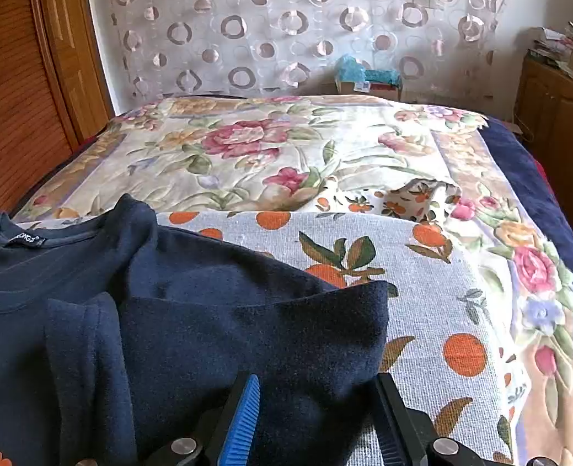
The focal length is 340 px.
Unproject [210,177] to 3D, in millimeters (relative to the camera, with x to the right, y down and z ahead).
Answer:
(-163, -123, 736)

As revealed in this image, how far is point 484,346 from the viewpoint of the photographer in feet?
0.354

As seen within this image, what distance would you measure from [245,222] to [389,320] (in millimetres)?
93

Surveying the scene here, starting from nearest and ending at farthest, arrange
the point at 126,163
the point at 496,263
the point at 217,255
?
the point at 217,255 < the point at 496,263 < the point at 126,163

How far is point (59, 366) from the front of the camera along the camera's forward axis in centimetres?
9.8

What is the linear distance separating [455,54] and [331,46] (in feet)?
1.960

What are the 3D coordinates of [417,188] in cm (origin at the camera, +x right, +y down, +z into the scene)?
(23.4, -8.7, 59.6)

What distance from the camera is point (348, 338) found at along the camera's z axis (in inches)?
4.46

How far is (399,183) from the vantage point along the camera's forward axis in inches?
25.34

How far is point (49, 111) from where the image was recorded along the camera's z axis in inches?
35.41

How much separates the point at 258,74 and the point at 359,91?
1.803 ft

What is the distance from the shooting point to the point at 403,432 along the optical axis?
0.237 ft

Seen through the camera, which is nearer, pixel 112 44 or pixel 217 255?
pixel 217 255

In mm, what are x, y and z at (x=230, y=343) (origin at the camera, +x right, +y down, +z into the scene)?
(-20, 38, 117)

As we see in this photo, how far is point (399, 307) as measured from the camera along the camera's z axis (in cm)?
12.7

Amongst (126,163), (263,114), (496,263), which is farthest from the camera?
(263,114)

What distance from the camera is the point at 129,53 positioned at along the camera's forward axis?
165.4 centimetres

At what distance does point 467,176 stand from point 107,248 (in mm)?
692

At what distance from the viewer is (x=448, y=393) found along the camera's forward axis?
96 mm

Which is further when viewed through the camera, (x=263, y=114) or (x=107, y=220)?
(x=263, y=114)

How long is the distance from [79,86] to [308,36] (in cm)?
126.1

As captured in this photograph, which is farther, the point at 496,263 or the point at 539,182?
the point at 539,182

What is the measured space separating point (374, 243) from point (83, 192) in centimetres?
79.0
